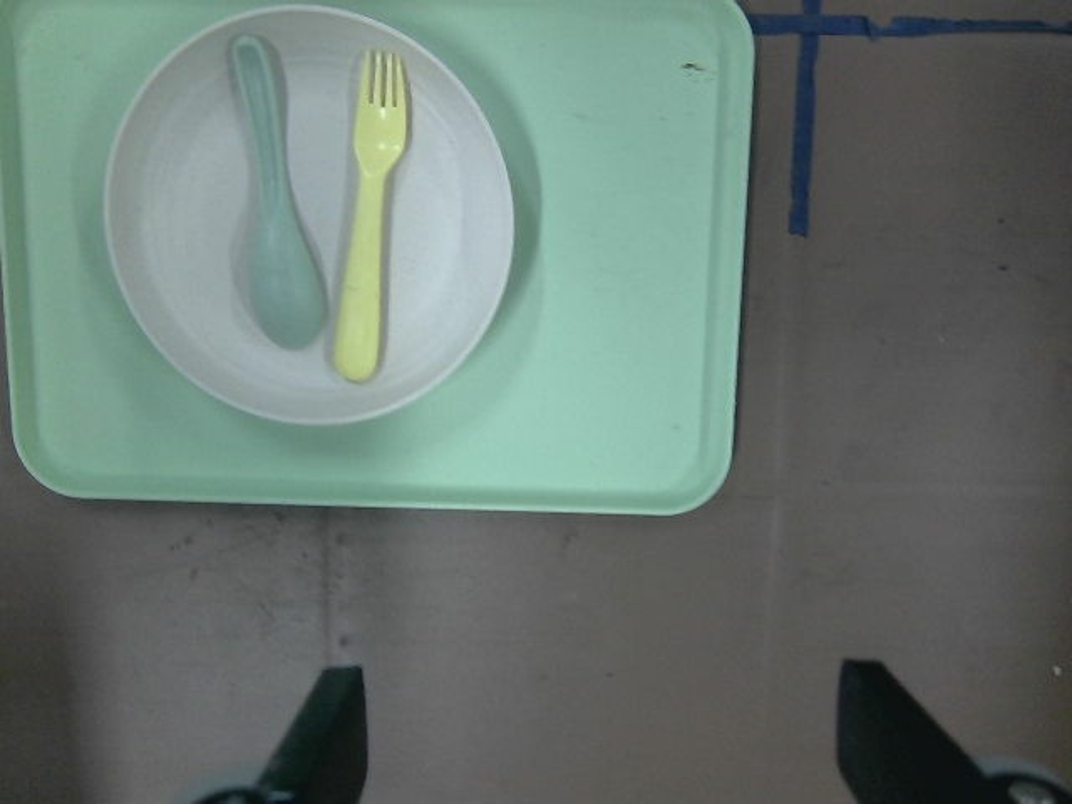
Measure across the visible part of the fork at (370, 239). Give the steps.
Physical span ≈ 16.2 cm
Edges: (358, 381), (388, 54)
Apparent span = √((388 - 358)² + (381 - 54)²) = 328 px
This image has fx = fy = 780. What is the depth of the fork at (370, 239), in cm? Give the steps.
Distance from the camera = focal length · physical span / apparent span = 780 · 16.2 / 328 = 38.5 cm
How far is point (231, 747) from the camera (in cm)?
44.3
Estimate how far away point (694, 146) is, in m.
0.398
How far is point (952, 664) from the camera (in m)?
0.436
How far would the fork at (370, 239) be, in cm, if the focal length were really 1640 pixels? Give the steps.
Distance from the camera = focal length · physical span / apparent span = 1640 · 16.2 / 328 = 81.0 cm
